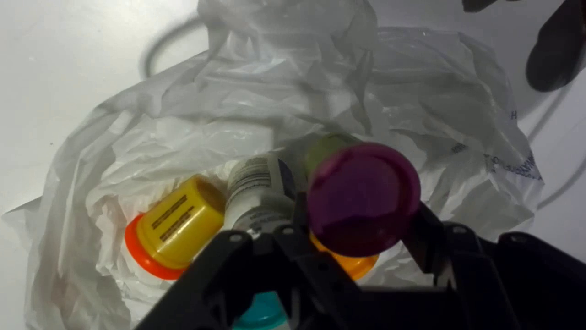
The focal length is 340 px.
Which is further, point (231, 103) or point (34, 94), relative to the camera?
point (34, 94)

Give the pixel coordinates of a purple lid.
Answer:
(364,200)

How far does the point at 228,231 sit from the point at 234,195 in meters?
0.081

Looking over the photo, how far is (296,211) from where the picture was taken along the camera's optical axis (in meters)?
0.142

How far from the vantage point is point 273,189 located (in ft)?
0.644

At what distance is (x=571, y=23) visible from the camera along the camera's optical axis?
226 mm

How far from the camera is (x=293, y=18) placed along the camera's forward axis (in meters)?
0.166

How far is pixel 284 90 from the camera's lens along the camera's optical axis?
0.172 metres

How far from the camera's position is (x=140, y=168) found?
0.209 meters

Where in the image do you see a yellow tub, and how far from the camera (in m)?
(181, 225), 0.211 m

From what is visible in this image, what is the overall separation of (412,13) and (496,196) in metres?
0.127

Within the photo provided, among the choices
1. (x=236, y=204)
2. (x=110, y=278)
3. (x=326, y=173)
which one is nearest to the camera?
(x=326, y=173)

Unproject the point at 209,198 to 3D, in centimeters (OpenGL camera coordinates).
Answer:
(-5.6, -2.0, -22.1)

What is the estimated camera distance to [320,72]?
0.170 m

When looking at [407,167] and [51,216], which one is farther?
[51,216]

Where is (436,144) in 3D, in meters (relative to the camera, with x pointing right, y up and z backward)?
(0.104, 0.016, -0.246)

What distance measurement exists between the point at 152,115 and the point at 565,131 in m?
0.302

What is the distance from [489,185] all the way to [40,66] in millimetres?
283

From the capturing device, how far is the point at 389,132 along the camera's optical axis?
239 millimetres
